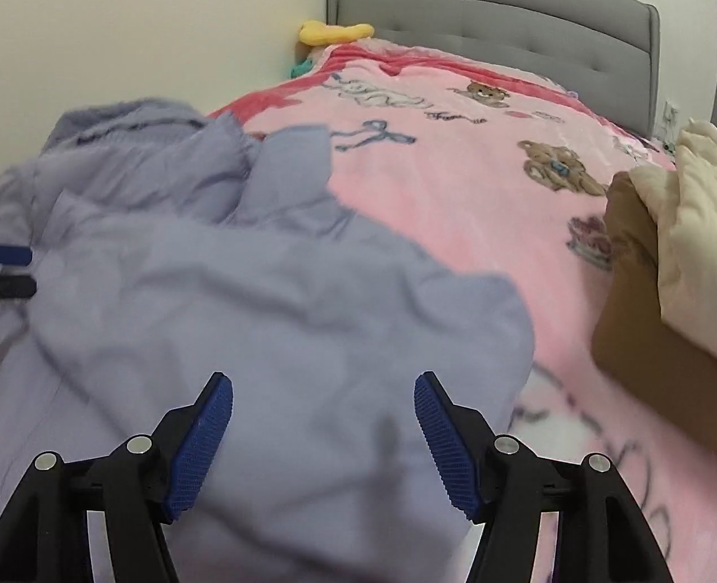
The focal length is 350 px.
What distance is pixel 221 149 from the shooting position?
297 millimetres

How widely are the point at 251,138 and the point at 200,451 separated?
313mm

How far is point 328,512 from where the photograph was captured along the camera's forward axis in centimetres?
12.9

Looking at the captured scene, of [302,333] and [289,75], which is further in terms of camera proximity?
[289,75]

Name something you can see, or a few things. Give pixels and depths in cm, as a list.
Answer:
- pink blanket [466,207]: 37.7 cm

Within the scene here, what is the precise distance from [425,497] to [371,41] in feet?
4.727

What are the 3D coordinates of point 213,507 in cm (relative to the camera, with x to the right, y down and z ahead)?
(-6.3, 9.9, 12.4)

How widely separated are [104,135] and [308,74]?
0.918m

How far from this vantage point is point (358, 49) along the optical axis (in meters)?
1.054

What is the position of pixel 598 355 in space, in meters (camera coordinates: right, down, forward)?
(0.194, 0.050, 0.225)

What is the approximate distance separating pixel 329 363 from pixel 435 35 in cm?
154.0

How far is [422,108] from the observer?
0.696 meters

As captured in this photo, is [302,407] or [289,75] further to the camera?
[289,75]

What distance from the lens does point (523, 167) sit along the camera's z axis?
1.557 feet

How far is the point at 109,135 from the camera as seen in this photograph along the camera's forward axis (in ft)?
0.984

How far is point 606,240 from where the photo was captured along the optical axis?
34.5 centimetres

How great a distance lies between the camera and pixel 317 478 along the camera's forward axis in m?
0.140

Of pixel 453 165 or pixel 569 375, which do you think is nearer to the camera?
pixel 569 375
